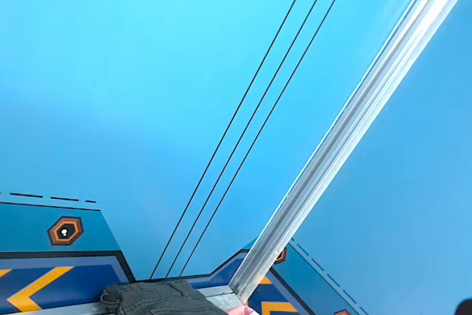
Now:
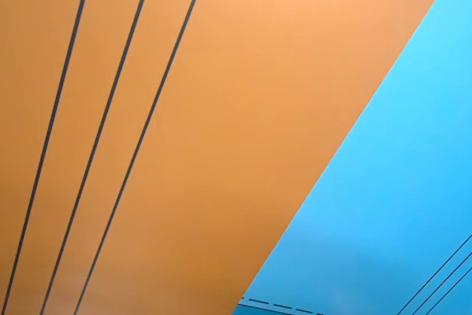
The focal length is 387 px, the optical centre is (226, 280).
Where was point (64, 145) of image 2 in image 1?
out of view
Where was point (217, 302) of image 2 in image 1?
out of view
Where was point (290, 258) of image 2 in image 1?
[3, 118]
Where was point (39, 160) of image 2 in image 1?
out of view
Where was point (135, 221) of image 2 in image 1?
out of view
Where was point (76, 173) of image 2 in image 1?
out of view
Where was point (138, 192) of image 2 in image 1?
out of view
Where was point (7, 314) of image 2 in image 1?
out of view
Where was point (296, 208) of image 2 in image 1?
out of view
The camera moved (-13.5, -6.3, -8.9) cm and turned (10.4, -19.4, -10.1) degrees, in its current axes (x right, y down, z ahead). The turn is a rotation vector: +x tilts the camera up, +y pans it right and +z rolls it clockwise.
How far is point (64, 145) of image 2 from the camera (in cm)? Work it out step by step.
Match in image 1: out of view, so can't triangulate
Depth by eye ≈ 33.5 cm
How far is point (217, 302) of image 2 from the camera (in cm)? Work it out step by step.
Match in image 1: out of view, so can't triangulate
Depth by eye ≈ 52.0 cm
